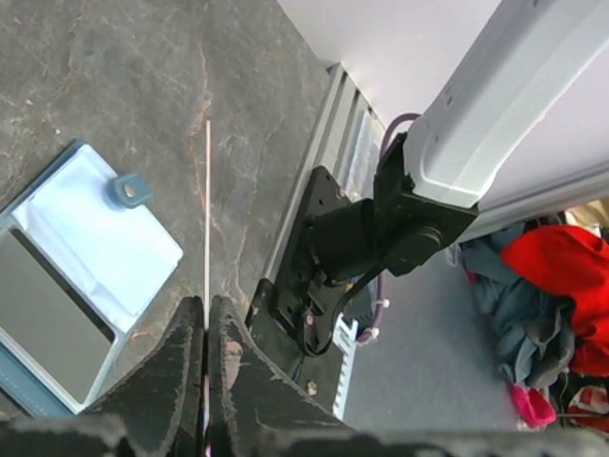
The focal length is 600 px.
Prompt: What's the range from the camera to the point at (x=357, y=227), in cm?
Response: 51.6 centimeters

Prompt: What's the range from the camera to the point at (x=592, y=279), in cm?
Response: 80.1 centimeters

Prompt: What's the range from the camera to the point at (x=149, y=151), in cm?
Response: 42.5 centimeters

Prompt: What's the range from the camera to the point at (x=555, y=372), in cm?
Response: 87.7 centimeters

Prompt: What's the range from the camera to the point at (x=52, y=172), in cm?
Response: 33.4 centimeters

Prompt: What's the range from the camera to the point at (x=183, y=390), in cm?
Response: 8.5 centimeters

